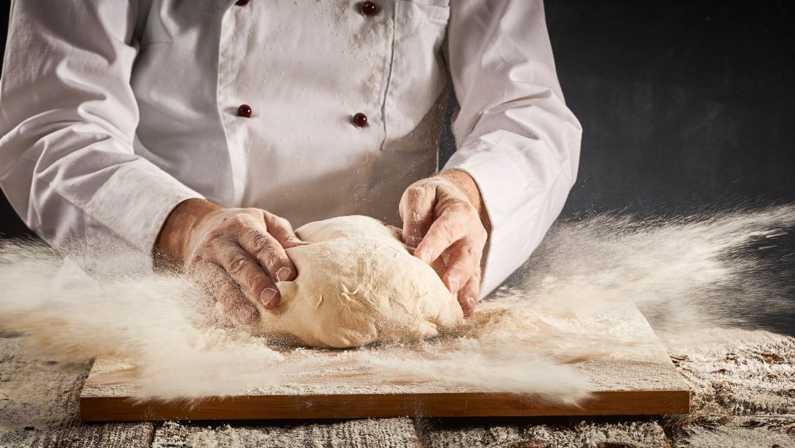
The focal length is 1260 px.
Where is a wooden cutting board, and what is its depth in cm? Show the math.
Location: (409, 399)
Edge pixels: (80, 408), (681, 379)
Size in pixels = √((681 − 80)² + (408 − 379)²) = 602 px
Physical size ≈ 67.0 cm
Distance from the camera = focal length × physical size / size in pixels = 1260 × 67.0 / 602 = 140.2 cm
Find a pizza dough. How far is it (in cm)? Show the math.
Location: (358, 289)
Edge pixels: (277, 284), (455, 298)
Size in pixels = √((455 − 277)² + (298 − 284)²) = 179 px
Physical size ≈ 22.0 cm
Distance from the camera = focal length × physical size / size in pixels = 1260 × 22.0 / 179 = 154.9 cm
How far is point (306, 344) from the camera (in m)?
1.552
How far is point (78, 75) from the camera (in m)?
1.804
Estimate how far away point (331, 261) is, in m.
1.555
